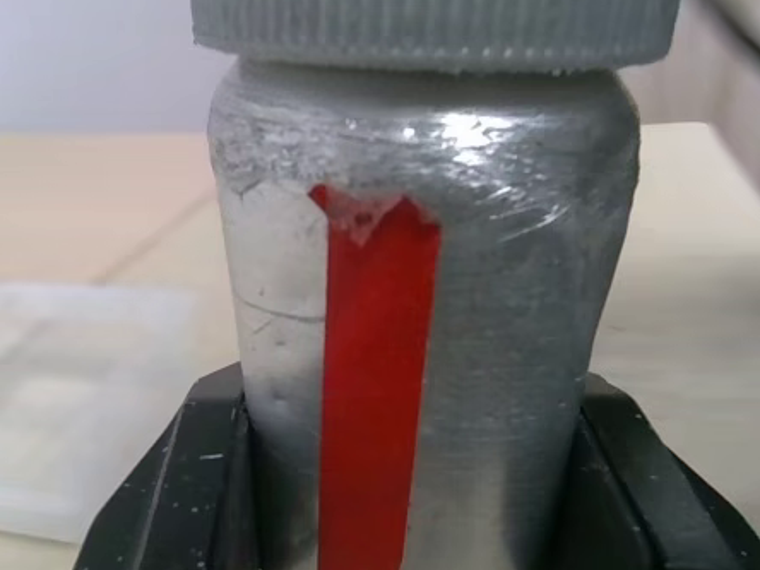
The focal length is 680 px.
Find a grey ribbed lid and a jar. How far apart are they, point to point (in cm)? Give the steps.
Grey ribbed lid: pixel (439, 4), depth ≈ 5.5 cm
Jar: pixel (495, 269), depth ≈ 5.9 cm
Gap across the image ≈ 2.2 cm
Depth gap = 5.9 − 5.5 = 0.4 cm
Total distance = √(gap across the image² + depth gap²) = √(2.2² + 0.4²) = 2.2 cm
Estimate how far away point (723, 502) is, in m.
0.064
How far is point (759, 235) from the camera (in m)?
0.391
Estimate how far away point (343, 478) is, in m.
0.069
